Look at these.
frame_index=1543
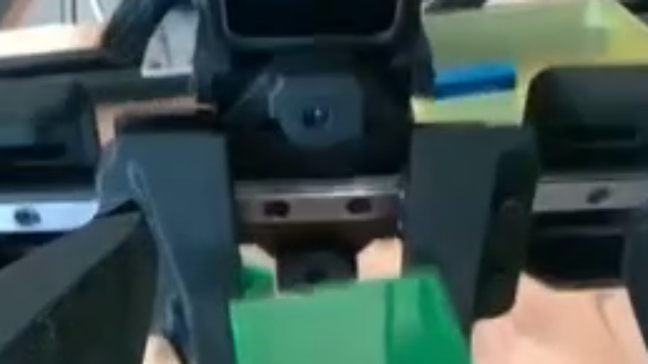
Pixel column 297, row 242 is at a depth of 20.3 cm.
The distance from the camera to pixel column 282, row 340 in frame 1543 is 12.1 cm.
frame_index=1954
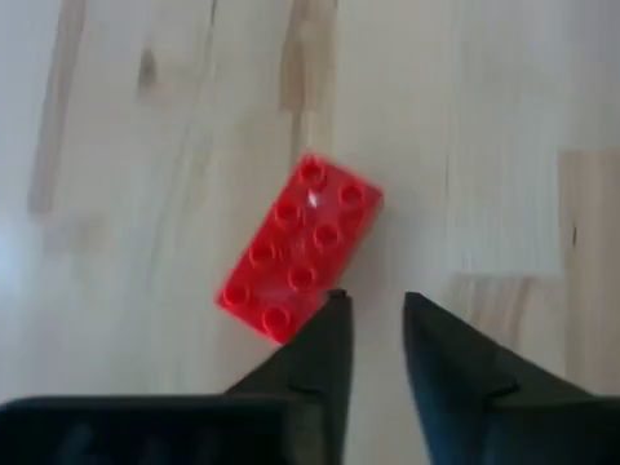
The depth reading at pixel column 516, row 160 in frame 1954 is 15.6 cm.
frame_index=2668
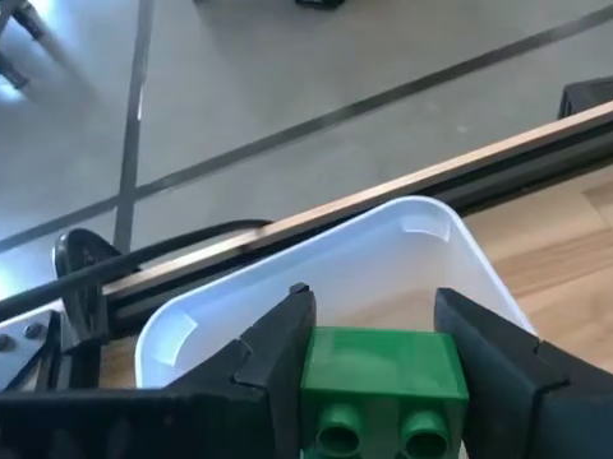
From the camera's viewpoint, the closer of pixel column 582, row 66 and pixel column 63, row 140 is pixel column 582, row 66.
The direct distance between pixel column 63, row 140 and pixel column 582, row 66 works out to 215.6 cm.
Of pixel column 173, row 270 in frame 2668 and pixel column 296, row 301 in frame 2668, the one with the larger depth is pixel column 173, row 270 in frame 2668.
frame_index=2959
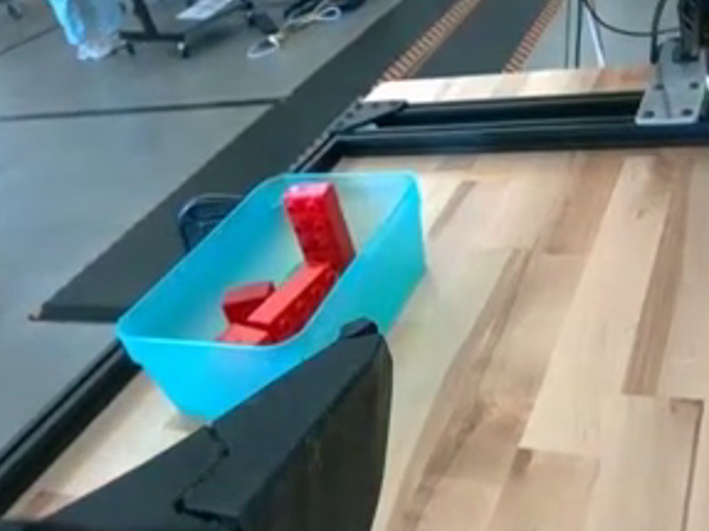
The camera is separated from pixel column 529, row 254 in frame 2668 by 19.7 cm.
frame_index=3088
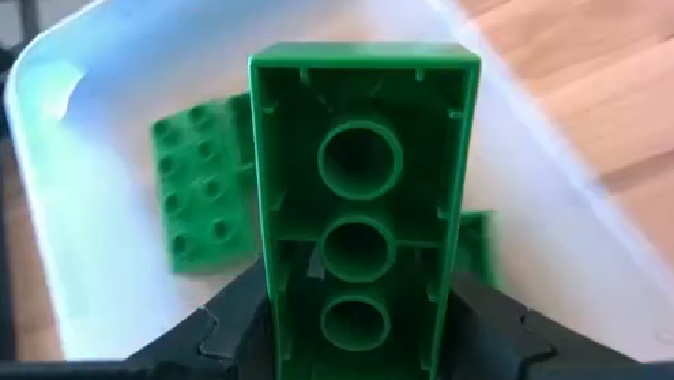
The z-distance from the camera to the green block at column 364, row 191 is 7.3 cm.
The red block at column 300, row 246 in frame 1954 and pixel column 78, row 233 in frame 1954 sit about 10.0 cm from each other.
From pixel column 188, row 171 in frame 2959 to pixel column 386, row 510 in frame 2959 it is 262.6 cm.
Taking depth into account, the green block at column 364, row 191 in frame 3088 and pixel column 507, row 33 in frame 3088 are 14.7 cm apart.
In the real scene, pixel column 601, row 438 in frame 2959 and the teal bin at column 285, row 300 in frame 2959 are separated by 21.9 cm, point to point.
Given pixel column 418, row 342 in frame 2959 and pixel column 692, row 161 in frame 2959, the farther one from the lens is pixel column 692, row 161 in frame 2959.
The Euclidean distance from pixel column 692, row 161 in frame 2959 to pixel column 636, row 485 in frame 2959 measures 31.2 cm.
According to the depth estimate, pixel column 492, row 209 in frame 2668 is 21.6 cm from the camera.
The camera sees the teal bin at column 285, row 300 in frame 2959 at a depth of 51.9 cm.
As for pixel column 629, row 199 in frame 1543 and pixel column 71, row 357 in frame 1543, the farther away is pixel column 629, row 199 in frame 1543.
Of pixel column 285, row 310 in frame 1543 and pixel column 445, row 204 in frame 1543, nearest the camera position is pixel column 285, row 310 in frame 1543.
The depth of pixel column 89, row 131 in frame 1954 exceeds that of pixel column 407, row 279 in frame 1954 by 3.2 cm.
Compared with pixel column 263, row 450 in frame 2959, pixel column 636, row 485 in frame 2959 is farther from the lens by 28.7 cm.
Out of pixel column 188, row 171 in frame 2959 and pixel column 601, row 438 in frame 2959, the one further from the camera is pixel column 188, row 171 in frame 2959.
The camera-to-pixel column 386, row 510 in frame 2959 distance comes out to 39.6 cm.
